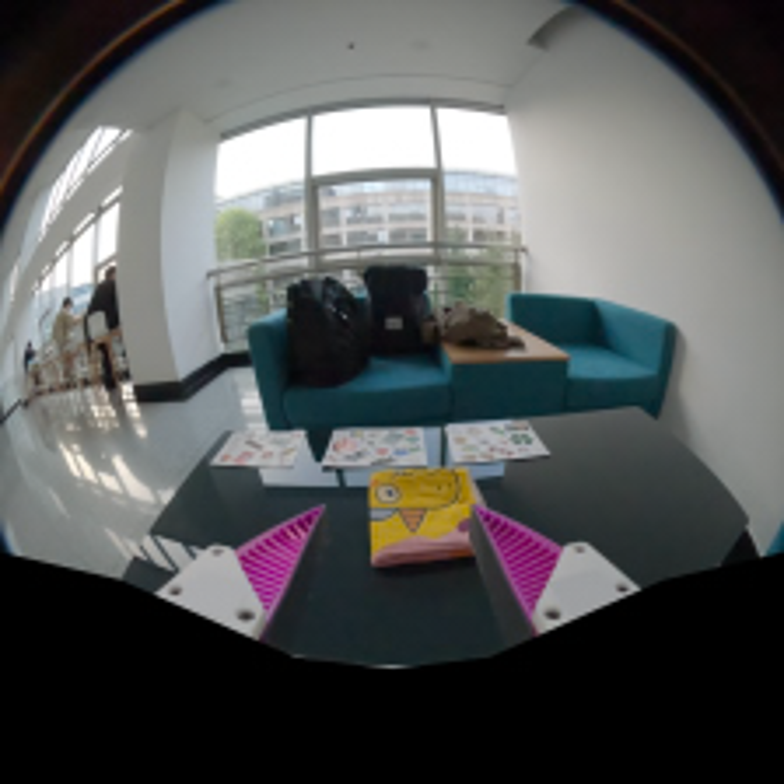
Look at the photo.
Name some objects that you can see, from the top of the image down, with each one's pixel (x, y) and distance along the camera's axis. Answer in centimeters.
black backpack: [400, 309], 136.7 cm
brown bag: [456, 323], 108.9 cm
black backpack: [327, 327], 100.6 cm
teal sofa: [621, 355], 127.7 cm
teal sofa: [404, 390], 104.0 cm
white sticker sheet: [491, 439], 65.1 cm
white sticker sheet: [386, 446], 65.3 cm
white sticker sheet: [260, 449], 65.5 cm
yellow folded cloth: [418, 516], 42.9 cm

